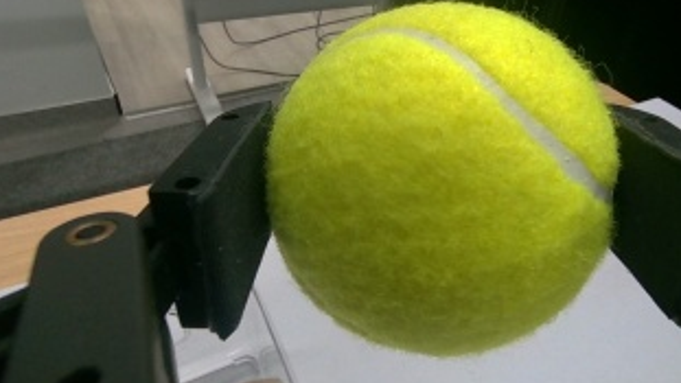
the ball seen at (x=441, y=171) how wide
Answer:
6.8 cm.
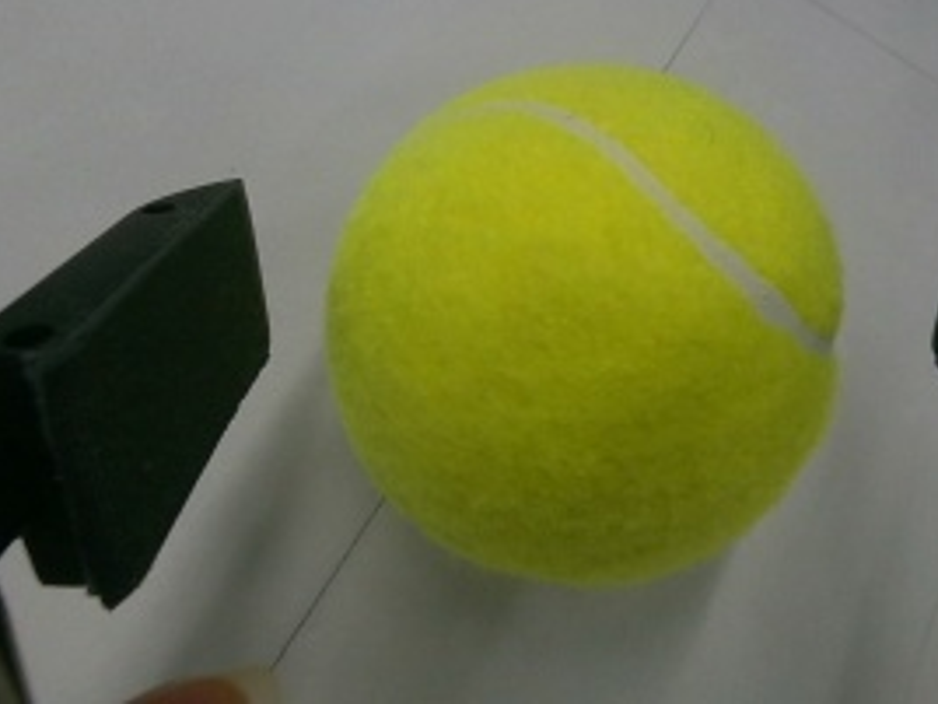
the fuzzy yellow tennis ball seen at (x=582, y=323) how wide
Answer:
5.6 cm.
